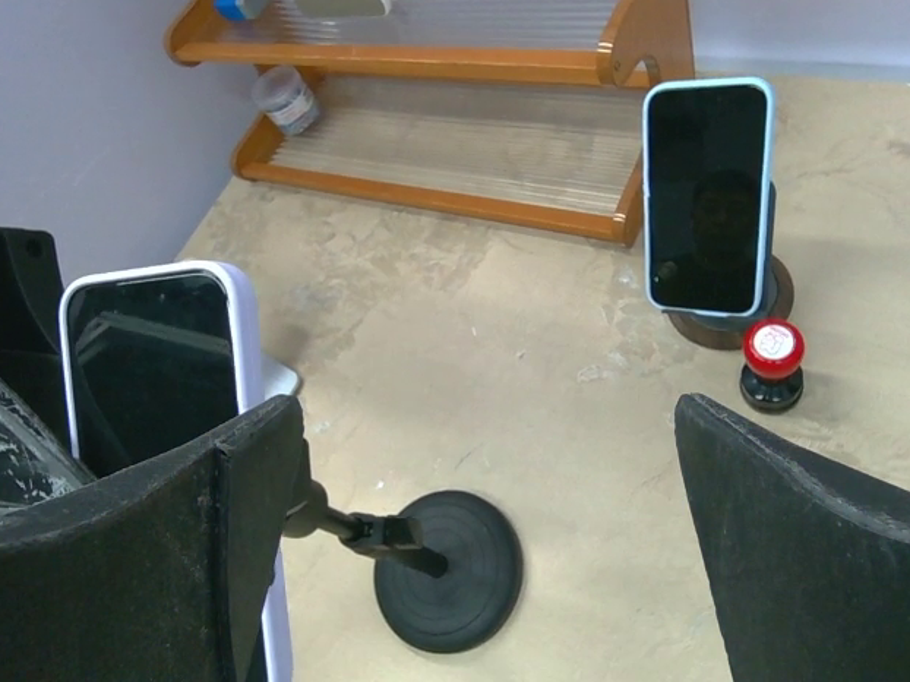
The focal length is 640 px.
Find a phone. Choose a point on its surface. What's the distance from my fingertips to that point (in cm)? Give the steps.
Where the fingertips would meet: at (487, 406), depth ≈ 15.0 cm
Phone: at (708, 117), depth ≈ 37.4 cm
Forward = object depth − fingertip depth = 37.4 − 15.0 = 22.4 cm
Right of the fingertips ≈ 12.8 cm
Down from the fingertips ≈ -14.7 cm
Distance = √(forward² + right² + down²) = √(22.4² + 12.8² + (-14.7)²) = 29.7 cm
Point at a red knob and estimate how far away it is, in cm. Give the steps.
Location: (773, 346)
Edge pixels: (773, 319), (773, 379)
Apparent size = 379 − 319 = 60 px
Actual size ≈ 3.7 cm
Depth = focal length × actual size / apparent size = 640 × 3.7 / 60 = 39.5 cm
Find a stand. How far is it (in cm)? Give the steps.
Location: (445, 549)
Edge pixels: (376, 588), (461, 492)
Apparent size = √((461 − 376)² + (588 − 492)²) = 128 px
Actual size ≈ 9.4 cm
Depth = focal length × actual size / apparent size = 640 × 9.4 / 128 = 47.0 cm
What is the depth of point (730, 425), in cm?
11.8
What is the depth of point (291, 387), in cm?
59.0
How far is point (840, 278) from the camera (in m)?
0.467
